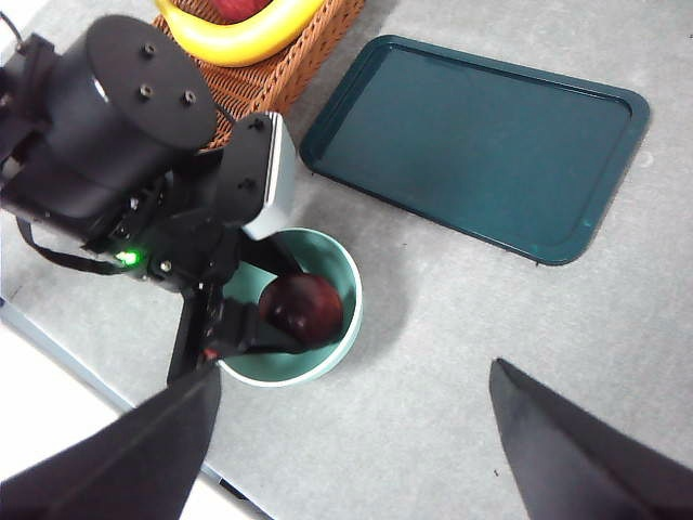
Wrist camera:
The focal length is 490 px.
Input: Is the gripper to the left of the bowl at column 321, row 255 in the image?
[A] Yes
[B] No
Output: [B]
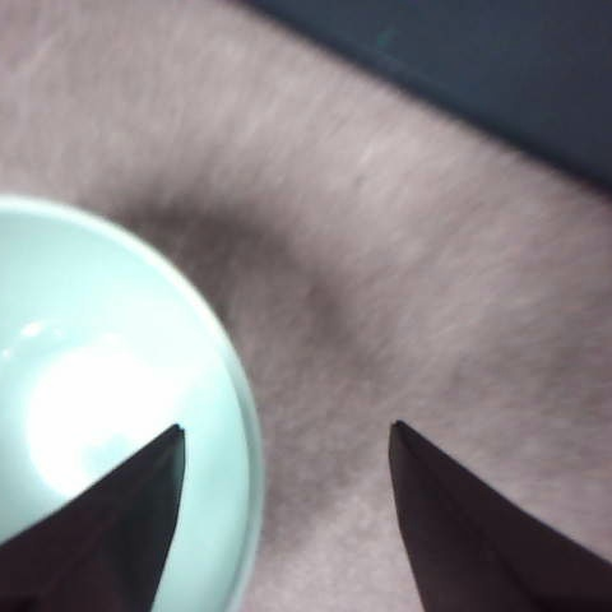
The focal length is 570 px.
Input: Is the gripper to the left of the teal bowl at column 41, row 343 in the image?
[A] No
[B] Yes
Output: [A]
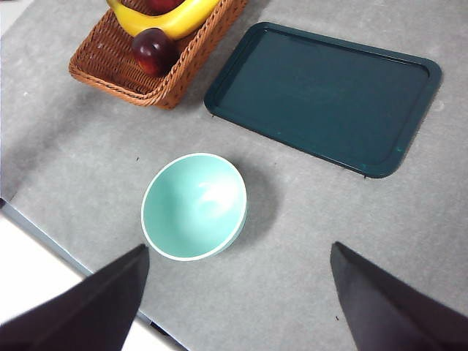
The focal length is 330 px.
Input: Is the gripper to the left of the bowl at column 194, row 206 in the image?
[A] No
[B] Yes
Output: [A]
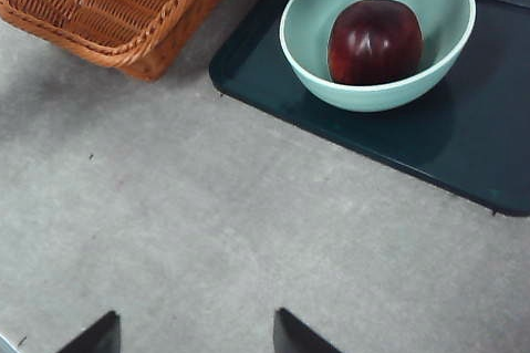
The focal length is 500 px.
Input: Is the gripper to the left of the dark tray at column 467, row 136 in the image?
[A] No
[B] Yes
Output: [B]
